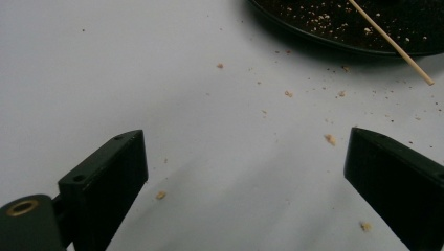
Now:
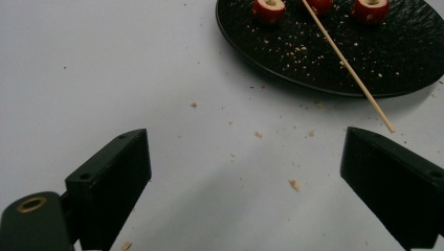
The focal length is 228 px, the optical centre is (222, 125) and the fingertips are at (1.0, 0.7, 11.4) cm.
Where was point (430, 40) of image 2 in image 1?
out of view
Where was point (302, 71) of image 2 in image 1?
[329, 34]
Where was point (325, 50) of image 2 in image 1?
[348, 19]
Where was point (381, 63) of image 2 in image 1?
[406, 30]
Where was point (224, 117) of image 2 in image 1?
[252, 78]
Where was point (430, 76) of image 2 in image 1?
out of view
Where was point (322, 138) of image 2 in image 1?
[352, 98]
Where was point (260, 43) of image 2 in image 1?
[284, 10]
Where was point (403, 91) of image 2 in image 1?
[436, 51]
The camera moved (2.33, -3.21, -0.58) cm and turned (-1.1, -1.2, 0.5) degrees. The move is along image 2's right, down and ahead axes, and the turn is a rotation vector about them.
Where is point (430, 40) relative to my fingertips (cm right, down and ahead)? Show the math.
Match in image 1: out of view, so can't triangulate
Estimated depth ≈ 19.7 cm
Right of the camera ≈ 18.2 cm
Down from the camera ≈ -7.5 cm
Offset = (right, down, depth) − fingertips = (18.2, -7.5, 19.7) − (1.0, 0.7, 11.4) = (17.2, -8.2, 8.3) cm
If I closed now, would that point be between the fingertips? no
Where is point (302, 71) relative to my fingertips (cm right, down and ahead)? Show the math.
Match in image 1: (329, 34)
Lens distortion: small
Without the rotation = (329, 34) rotated by (1.1, 1.2, -0.5) degrees = (335, 27)
Disparity in y = 27 − 71 = -44 px
Pixels from centre = 27 − 125 = -98 px
Depth = (focal length × move down − pixels from centre × move ahead) / disparity = (228 × (-3.21) − (-98) × (-0.58)) / (-44) = (-731.88 − 56.84) / (-44) = -788.72 / (-44) = 17.9 cm
Right of the camera = (x − centre x) × depth / focal length = (302 − 222) × 17.9 / 228 = 6.3 cm
Down from the camera = (y − centre y) × depth / focal length = (71 − 125) × 17.9 / 228 = -4.2 cm
Offset = (right, down, depth) − fingertips = (6.3, -4.2, 17.9) − (1.0, 0.7, 11.4) = (5.3, -4.9, 6.5) cm
If I closed now, would that point be between the fingertips? no
